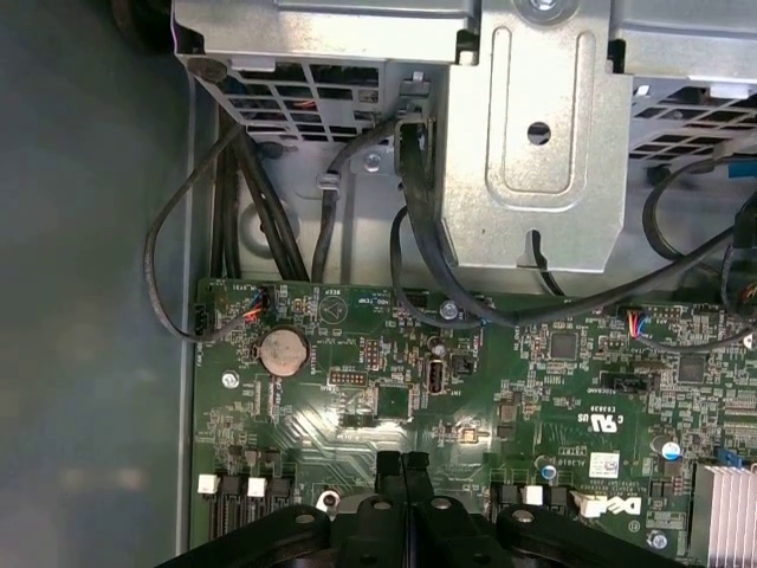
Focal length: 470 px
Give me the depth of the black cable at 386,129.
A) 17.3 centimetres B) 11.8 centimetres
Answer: A) 17.3 centimetres
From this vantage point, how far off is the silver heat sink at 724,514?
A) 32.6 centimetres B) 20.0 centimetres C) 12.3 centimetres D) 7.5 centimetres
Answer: B) 20.0 centimetres
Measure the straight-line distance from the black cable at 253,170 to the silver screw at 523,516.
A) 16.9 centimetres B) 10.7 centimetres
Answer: A) 16.9 centimetres
